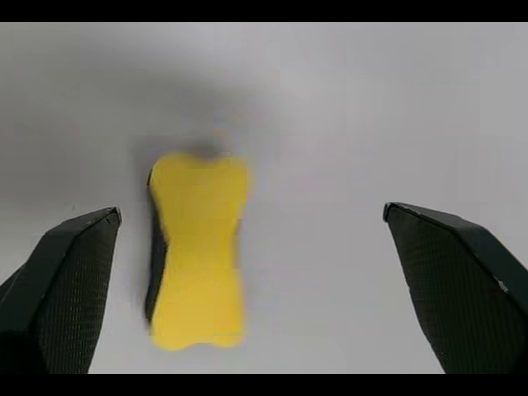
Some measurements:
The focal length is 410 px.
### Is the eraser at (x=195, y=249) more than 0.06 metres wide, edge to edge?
no

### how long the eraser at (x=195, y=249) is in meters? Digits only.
0.074

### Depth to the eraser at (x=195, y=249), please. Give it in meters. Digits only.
0.159

